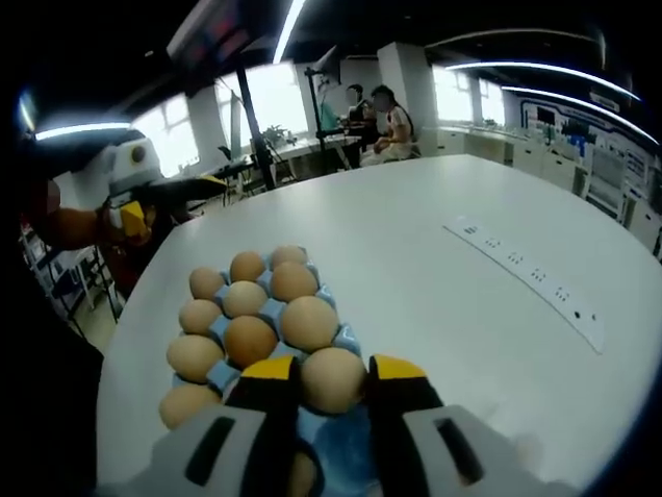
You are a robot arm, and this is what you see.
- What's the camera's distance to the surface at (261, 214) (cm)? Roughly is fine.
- The depth is 46 cm.
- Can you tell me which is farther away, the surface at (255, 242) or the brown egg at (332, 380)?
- the surface at (255, 242)
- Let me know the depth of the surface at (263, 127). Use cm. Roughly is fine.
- Around 347 cm.
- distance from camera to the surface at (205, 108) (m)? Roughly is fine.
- I'd estimate 3.03 m.
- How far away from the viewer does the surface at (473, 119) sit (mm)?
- That's 4181 mm.
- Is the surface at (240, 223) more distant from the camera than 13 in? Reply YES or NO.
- YES.
